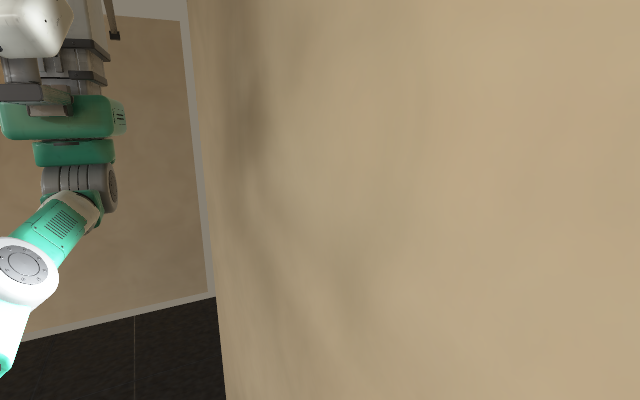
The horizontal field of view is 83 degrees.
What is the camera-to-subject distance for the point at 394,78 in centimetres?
40.2

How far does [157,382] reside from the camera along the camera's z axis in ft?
8.101

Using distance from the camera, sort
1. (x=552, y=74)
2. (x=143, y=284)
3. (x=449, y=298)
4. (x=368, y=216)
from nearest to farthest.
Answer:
(x=552, y=74) < (x=449, y=298) < (x=368, y=216) < (x=143, y=284)

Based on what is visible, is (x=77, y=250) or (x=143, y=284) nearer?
(x=77, y=250)

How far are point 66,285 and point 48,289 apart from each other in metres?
3.408

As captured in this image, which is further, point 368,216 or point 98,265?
point 98,265

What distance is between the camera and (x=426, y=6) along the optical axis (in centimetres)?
34.7

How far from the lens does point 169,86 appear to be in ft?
10.839

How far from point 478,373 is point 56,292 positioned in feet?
12.548

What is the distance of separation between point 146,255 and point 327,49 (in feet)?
11.386

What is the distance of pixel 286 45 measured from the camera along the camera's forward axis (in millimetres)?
655

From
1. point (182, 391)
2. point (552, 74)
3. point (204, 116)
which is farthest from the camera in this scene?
point (182, 391)

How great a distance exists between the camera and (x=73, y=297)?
3.246 m

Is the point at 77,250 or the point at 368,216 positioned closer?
the point at 368,216

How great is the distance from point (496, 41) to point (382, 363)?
413 mm

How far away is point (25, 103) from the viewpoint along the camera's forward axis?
0.567 meters

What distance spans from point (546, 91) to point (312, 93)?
1.260 ft

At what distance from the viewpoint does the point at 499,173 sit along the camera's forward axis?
299 millimetres

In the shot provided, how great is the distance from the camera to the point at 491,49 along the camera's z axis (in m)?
0.291

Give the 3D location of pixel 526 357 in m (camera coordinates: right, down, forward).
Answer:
(0.171, 0.130, 0.297)

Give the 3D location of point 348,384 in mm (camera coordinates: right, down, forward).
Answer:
(47, 307, 598)

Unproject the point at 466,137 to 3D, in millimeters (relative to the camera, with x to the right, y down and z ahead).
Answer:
(132, -56, 324)

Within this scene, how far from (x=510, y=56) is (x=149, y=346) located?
10.742 feet
